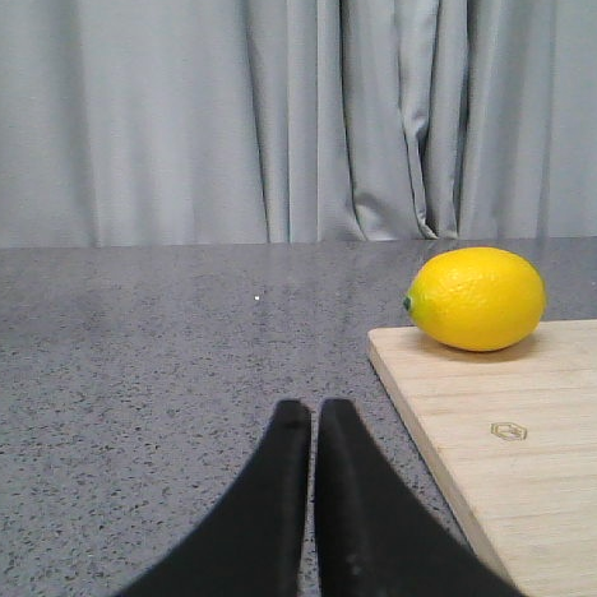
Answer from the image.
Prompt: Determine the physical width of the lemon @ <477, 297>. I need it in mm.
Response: 86 millimetres

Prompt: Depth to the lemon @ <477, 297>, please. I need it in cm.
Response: 36.7 centimetres

